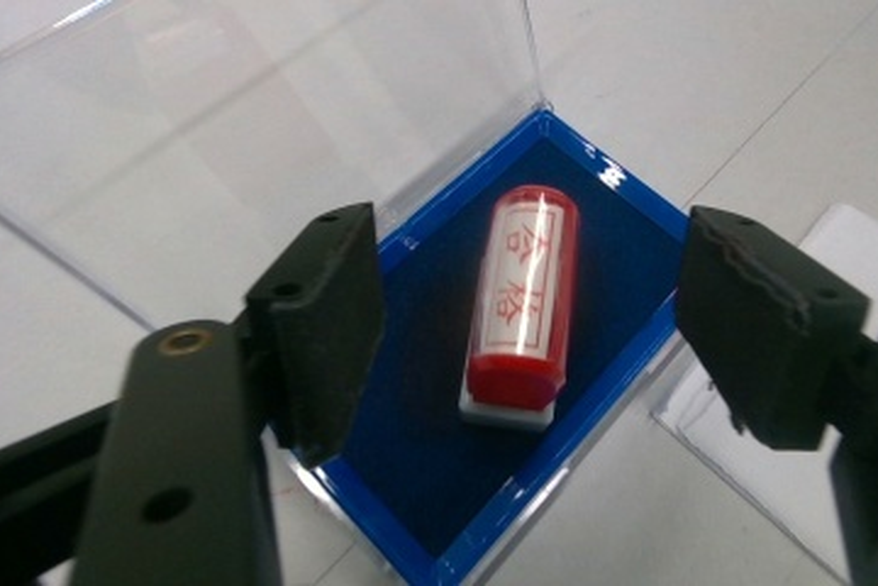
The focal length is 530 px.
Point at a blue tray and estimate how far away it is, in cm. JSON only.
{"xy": [432, 479], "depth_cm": 13.8}
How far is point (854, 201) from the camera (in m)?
0.19
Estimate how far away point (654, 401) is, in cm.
16.1
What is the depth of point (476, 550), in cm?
13.1
